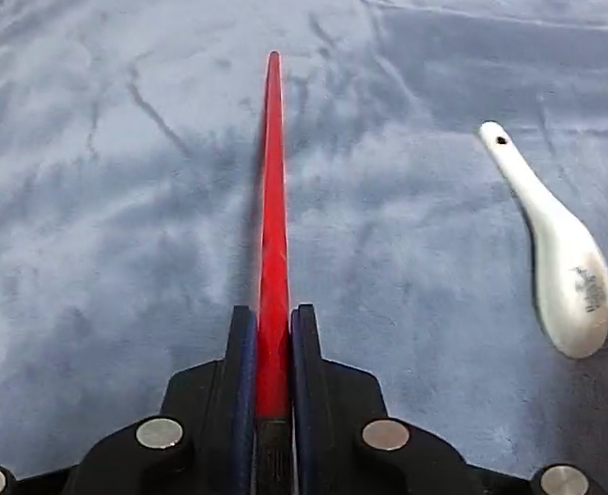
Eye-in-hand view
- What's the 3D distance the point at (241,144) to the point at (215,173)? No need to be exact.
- 2 centimeters.
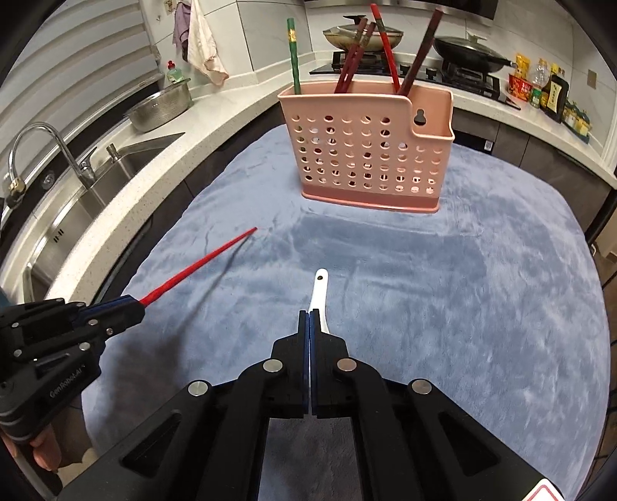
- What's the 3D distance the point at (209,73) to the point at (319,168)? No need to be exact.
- 76 centimeters.
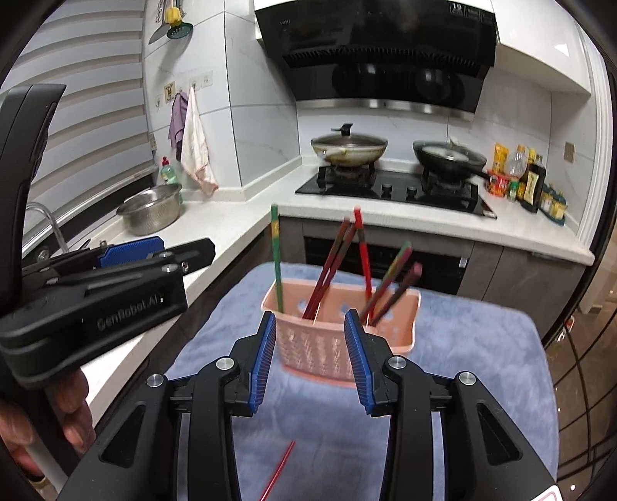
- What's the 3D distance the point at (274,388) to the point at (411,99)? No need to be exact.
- 118 centimeters.
